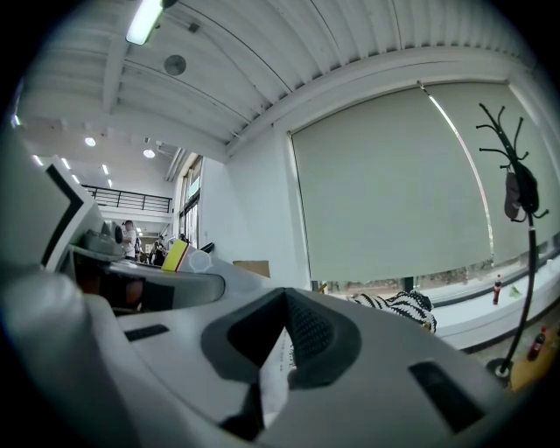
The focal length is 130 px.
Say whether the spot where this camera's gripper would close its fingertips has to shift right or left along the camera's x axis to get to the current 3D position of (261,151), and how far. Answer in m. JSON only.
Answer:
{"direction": "left", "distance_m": 0.301}

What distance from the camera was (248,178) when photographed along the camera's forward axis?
1713 mm

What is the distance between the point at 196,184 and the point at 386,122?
197.35 inches

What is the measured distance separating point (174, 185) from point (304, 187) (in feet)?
24.814

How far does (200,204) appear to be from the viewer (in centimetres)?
268.8

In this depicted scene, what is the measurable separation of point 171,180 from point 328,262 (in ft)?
26.785

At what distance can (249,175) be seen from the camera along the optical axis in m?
1.696

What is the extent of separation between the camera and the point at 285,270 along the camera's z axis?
4.171 feet

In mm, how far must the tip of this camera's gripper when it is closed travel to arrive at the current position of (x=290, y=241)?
1143

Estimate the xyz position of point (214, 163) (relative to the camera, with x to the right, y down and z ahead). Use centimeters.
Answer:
(-143.8, -127.6, 240.6)

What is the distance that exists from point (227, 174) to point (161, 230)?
6740 millimetres

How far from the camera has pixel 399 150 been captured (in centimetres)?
85.6

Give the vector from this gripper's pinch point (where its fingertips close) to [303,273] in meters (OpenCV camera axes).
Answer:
(0.189, 0.422, 1.147)

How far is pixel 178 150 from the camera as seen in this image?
4009 mm

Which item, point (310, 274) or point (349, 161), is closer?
point (349, 161)

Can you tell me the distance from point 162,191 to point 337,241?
8000 millimetres

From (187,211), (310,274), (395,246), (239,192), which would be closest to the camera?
(395,246)

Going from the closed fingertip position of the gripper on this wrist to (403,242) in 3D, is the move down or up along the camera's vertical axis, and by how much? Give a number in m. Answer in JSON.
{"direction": "down", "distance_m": 0.089}

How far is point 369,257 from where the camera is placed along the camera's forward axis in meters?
1.003

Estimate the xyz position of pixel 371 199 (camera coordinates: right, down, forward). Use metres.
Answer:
(0.748, -0.217, 1.017)

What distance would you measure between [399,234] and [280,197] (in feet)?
3.755

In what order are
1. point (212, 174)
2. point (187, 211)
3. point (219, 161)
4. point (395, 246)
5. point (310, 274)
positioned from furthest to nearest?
1. point (187, 211)
2. point (212, 174)
3. point (219, 161)
4. point (310, 274)
5. point (395, 246)

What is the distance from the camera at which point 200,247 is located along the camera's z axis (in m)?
2.523

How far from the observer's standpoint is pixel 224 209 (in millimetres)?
2013

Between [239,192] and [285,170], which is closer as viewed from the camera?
[285,170]

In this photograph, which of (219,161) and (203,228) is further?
(203,228)

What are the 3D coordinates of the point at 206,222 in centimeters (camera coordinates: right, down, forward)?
(-157.1, -4.8, 242.9)
